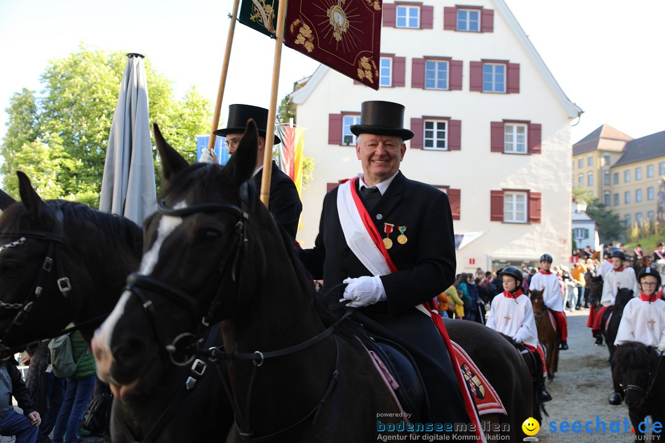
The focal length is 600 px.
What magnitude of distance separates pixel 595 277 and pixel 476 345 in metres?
14.0

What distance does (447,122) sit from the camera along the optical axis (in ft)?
99.9

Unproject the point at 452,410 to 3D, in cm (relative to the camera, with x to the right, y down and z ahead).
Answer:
(65, 101, 325)

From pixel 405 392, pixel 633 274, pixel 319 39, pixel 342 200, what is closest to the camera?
pixel 405 392

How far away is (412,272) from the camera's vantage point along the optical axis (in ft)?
10.8

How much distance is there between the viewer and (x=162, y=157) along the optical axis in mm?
2381

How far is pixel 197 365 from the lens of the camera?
3.39m

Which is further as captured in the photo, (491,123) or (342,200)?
(491,123)

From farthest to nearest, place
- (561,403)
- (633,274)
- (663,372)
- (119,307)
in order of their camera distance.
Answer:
(633,274) > (561,403) > (663,372) > (119,307)

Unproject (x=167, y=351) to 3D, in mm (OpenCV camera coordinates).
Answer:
(-570, 451, 2092)

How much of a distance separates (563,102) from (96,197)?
23525mm

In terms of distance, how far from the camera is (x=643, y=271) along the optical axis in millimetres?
9195

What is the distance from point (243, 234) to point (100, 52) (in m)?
32.4

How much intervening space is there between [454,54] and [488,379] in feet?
93.2

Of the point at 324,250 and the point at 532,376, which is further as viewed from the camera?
the point at 532,376

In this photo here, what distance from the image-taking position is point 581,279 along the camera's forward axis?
27469 mm

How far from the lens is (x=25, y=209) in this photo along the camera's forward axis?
11.5ft

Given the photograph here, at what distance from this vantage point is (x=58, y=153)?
28.0m

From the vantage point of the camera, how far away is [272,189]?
12.8 ft

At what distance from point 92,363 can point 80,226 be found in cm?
372

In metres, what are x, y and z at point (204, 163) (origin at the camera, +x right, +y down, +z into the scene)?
(-0.52, -0.24, 2.46)

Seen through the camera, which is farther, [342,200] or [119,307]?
[342,200]

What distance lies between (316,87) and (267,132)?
26.8 m
